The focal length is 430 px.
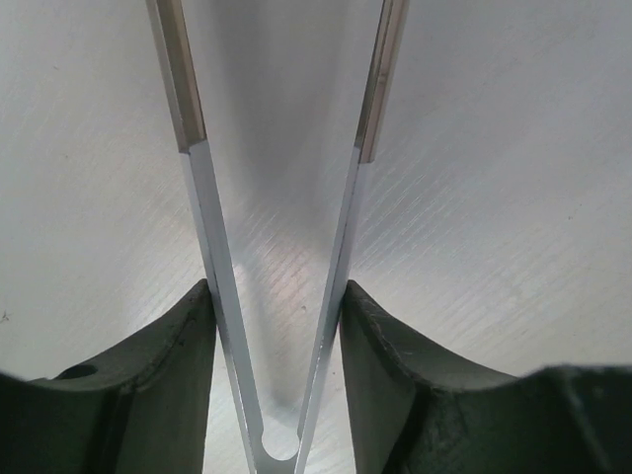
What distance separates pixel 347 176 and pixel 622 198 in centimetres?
9.3

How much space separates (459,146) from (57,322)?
0.574 ft

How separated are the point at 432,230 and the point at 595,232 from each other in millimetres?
56

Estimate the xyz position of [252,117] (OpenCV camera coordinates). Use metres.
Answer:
(-0.021, -0.040, 0.139)

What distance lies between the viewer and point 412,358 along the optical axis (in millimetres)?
82

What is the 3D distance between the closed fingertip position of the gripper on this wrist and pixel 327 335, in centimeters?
3.4

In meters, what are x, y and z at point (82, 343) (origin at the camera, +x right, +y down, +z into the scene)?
(-0.103, 0.047, 0.179)

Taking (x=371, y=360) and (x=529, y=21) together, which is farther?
(x=529, y=21)

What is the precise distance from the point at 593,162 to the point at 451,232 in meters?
0.05

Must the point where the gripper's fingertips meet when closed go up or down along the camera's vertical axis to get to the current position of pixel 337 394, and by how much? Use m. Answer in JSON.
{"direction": "down", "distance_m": 0.052}

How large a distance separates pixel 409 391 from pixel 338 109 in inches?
3.82

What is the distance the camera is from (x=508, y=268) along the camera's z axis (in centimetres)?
16.1

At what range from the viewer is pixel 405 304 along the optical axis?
16.8 centimetres

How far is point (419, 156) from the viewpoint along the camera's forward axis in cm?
14.4

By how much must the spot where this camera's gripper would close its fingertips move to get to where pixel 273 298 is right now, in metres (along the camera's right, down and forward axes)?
(-0.004, 0.006, 0.019)

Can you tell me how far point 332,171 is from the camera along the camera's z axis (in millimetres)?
146

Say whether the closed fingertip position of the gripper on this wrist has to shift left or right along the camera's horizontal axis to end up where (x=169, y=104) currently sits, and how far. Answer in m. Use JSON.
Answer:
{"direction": "left", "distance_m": 0.035}

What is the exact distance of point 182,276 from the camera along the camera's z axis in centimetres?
16.5

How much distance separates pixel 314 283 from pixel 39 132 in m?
0.11

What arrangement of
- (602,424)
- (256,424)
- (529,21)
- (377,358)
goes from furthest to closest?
(256,424)
(529,21)
(377,358)
(602,424)

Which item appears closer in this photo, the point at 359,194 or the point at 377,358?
the point at 377,358

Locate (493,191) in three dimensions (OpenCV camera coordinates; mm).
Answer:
(60, -16, 149)

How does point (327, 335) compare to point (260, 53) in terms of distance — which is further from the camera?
point (327, 335)

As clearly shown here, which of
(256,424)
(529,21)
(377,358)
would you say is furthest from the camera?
(256,424)

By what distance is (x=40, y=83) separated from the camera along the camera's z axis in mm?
134

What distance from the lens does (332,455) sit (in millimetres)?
206

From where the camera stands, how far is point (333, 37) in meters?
0.13
